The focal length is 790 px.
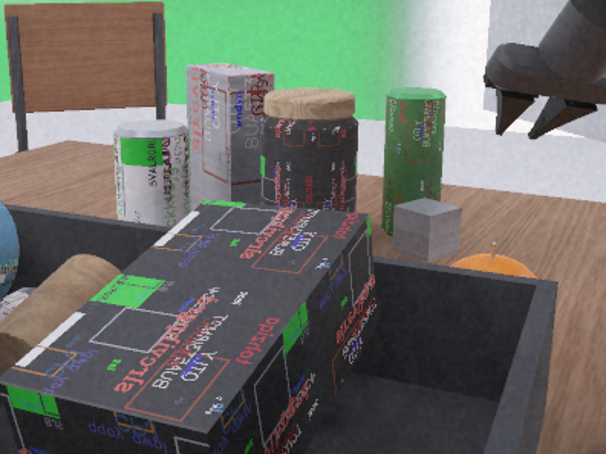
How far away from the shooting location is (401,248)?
0.703 m

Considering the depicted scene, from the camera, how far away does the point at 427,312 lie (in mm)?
458

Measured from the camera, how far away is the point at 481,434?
0.425 metres

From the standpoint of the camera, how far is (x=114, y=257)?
530mm

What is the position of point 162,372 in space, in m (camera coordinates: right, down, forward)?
(-0.054, 0.056, 0.306)

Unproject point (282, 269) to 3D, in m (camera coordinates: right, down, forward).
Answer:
(-0.010, 0.020, 0.369)

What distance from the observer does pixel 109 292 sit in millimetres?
365

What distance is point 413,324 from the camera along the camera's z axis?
18.23 inches

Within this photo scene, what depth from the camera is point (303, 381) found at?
0.349 metres

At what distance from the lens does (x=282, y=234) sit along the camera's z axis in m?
0.401

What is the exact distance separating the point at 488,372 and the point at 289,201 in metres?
0.178

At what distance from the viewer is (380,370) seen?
479 mm

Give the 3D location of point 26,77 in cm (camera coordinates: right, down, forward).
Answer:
(-73.2, -39.8, 204.7)
